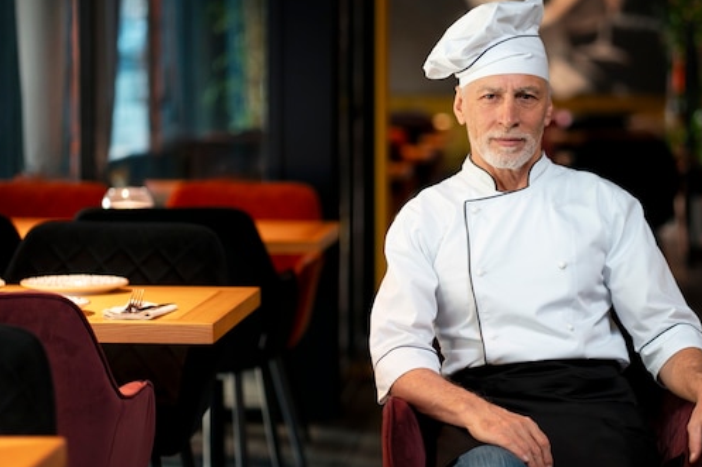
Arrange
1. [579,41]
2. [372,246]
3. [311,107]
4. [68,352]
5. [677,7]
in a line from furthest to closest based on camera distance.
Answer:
[579,41] → [677,7] → [372,246] → [311,107] → [68,352]

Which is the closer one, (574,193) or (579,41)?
(574,193)

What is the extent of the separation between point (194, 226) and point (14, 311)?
3.96ft

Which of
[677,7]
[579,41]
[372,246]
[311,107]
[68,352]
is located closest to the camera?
[68,352]

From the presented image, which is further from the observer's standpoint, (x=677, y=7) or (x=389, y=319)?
(x=677, y=7)

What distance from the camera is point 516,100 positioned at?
2.87m

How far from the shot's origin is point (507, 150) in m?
2.86

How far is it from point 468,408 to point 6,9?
388 cm

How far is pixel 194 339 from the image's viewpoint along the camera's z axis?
2.93 meters

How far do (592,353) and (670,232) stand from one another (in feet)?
37.7

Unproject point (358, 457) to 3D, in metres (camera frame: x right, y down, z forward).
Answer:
(0.02, 0.75, 5.03)

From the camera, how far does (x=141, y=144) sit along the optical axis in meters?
6.81

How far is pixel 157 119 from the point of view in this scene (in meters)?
6.94

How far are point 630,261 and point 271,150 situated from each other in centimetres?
303

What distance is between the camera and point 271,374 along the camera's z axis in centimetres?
541

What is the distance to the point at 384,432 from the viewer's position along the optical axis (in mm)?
2536

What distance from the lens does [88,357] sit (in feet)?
8.45

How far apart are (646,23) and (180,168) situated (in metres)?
8.58

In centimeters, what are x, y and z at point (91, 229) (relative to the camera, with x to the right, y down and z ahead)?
(-63, -1, 364)

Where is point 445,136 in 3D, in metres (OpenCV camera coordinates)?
(0.90, -0.93, 14.31)

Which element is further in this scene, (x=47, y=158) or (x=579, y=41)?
(x=579, y=41)

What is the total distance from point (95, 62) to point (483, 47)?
3.79 m

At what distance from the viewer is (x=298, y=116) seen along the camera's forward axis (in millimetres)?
5701
